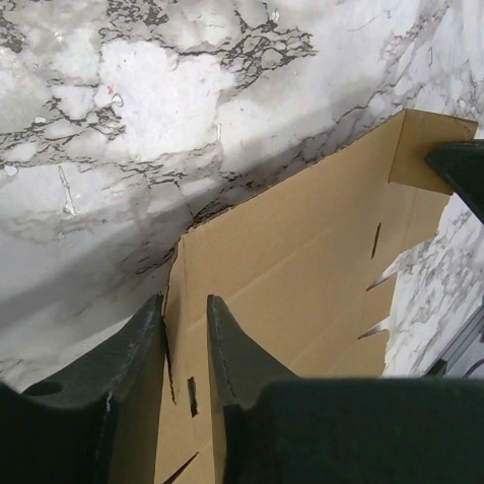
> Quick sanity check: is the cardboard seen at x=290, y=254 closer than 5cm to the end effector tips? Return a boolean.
False
